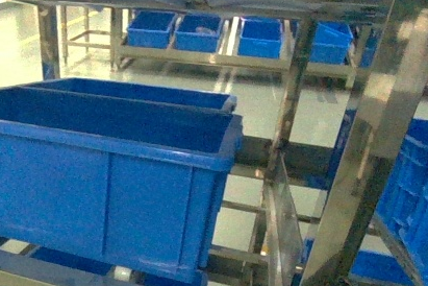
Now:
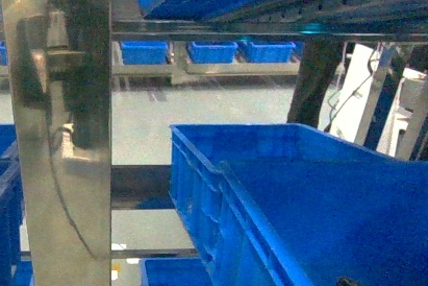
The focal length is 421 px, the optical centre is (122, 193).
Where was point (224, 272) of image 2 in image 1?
[417, 234]
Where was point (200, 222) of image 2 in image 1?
[393, 197]
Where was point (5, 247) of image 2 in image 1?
hidden
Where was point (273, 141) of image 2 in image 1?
out of view
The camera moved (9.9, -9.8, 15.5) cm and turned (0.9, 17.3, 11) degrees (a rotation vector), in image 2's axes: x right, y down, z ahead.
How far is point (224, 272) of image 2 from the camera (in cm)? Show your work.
Same point in image 1: (417, 234)
Lens distortion: small
Corrected for the turn = (417, 234) rotated by (-0.9, -17.3, -11) degrees = (260, 196)
Shift in y = 196 - 272 = -76 px
Pixels from centre = 196 - 193 = 3 px
Depth = (focal length * move down - pixels from centre * move ahead) / shift = (421 * (-9.8) - 3 * 15.5) / (-76) = (-4125.8 - 46.5) / (-76) = -4172.3 / (-76) = 54.9 cm
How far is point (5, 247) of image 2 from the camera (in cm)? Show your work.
Same point in image 1: hidden, so can't triangulate
Estimated depth: about 53.4 cm
